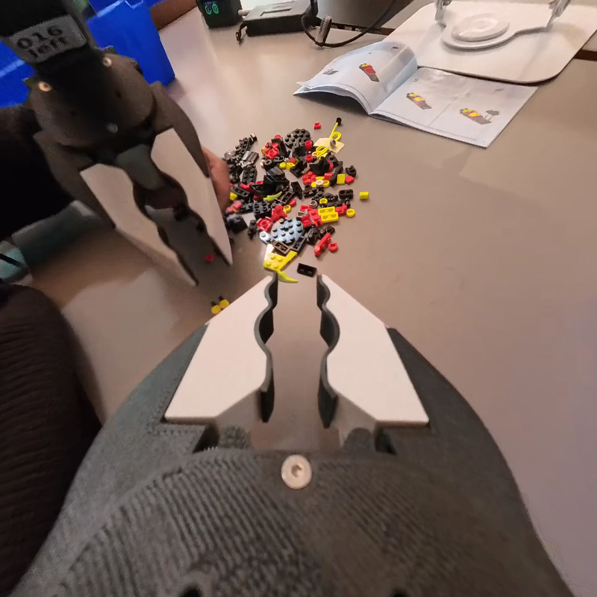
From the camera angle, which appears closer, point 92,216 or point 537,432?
point 537,432

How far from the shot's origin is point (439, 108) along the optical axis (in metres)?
0.280

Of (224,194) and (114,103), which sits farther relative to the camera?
(224,194)

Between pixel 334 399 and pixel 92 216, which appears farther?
pixel 92 216

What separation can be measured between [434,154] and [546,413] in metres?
0.237

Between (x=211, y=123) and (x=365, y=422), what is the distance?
43.8 cm

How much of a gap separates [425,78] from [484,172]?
17.1cm

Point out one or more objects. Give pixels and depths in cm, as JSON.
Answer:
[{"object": "grey table", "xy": [452, 258], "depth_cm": 20.0}, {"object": "open instruction booklet", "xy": [420, 93], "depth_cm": 29.5}]

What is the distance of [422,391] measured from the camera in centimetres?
7.0

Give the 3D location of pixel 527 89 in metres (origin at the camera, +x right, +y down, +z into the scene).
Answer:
(0.242, -0.222, 0.265)

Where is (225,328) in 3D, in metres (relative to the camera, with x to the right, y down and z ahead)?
(-0.027, 0.011, 0.092)

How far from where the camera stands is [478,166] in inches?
9.27

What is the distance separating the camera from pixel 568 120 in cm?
23.7

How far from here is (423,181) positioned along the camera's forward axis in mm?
241

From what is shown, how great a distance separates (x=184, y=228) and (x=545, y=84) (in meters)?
0.414

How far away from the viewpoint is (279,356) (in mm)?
193

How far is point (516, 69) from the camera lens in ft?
0.912

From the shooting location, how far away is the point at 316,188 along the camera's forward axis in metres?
0.258
